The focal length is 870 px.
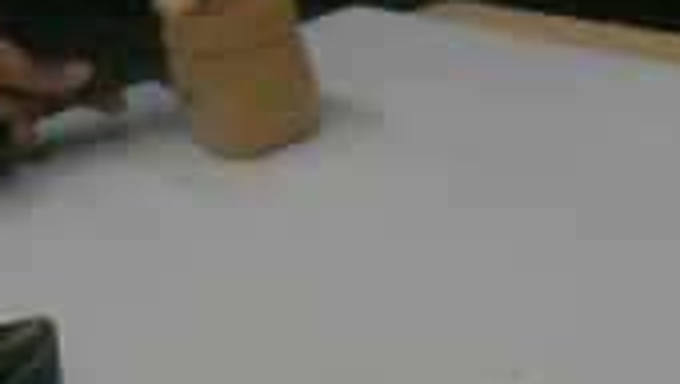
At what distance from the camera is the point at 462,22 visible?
0.69m

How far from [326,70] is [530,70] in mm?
138

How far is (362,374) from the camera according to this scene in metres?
0.29

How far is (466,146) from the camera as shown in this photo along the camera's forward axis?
0.44 meters

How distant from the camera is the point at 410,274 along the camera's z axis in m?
0.34

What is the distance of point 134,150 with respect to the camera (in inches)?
20.37

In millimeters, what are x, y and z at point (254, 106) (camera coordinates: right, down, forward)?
(-44, -44, 471)

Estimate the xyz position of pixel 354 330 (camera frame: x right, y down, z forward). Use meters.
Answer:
(0.005, 0.050, 0.314)

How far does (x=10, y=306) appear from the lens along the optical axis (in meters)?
0.37

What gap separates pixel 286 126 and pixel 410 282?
16.9cm

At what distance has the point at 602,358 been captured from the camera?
0.895 feet

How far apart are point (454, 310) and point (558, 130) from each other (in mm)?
163

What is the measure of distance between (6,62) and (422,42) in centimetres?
26.6

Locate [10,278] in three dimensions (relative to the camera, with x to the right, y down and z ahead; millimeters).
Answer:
(-147, 40, 399)

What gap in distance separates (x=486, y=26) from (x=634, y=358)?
438mm

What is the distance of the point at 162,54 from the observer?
509 millimetres

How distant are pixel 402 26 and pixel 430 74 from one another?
115 millimetres

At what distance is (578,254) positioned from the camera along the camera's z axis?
13.13 inches
